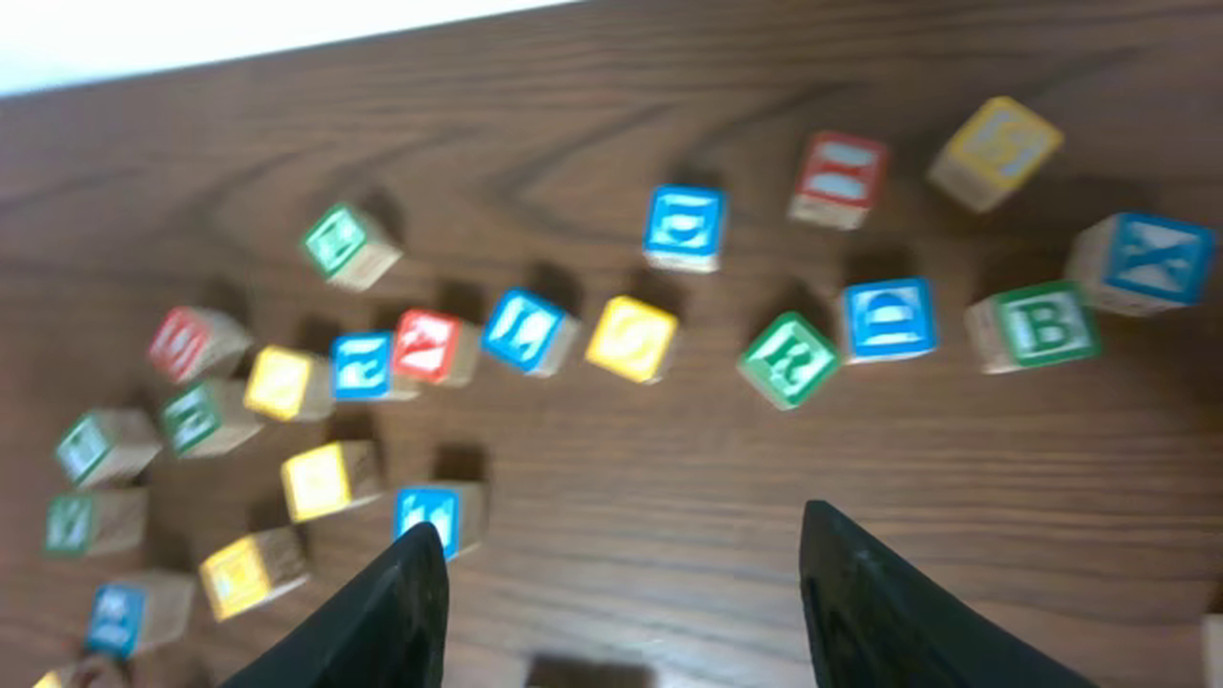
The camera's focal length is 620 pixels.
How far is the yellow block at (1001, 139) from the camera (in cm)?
24.2
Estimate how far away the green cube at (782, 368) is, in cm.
25.7
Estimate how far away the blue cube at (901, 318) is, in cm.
23.4
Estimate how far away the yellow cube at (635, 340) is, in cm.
27.2
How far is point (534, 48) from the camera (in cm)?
33.4
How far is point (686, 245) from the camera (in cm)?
27.2
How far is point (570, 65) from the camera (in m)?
0.328
